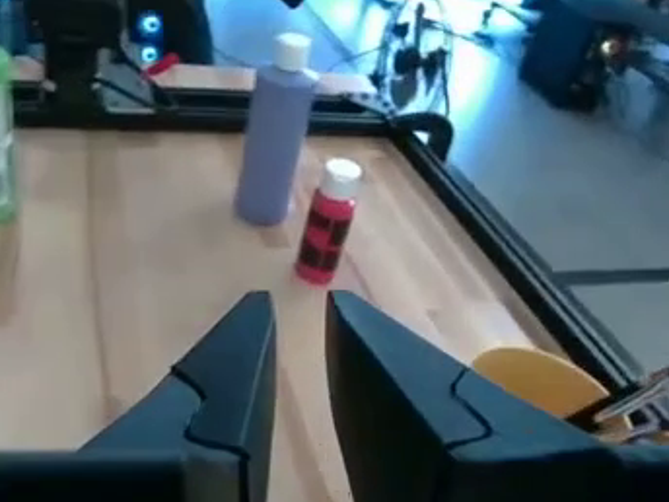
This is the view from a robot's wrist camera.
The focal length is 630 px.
1. Tell me how far into the scene the spot at x=642, y=37 sits, measured from the camera. Report lengths in centimetres.
350.3 centimeters
2. Work out whether the spot at x=605, y=271 or the spot at x=61, y=67 is the more distant one.
the spot at x=605, y=271
3. how far away is the spot at x=292, y=390 from the camera in this shot
Report lengths in centimetres.
42.1 centimeters
4. The spot at x=6, y=90: less than 30 centimeters from camera? (yes/no)
no
5. Ranking the spot at x=549, y=109 and the spot at x=203, y=141 by distance from the camera, which comes out farther?
the spot at x=549, y=109
6. How far is the spot at x=642, y=37 from the spot at x=605, y=271 (centimetres)?
181.6 centimeters
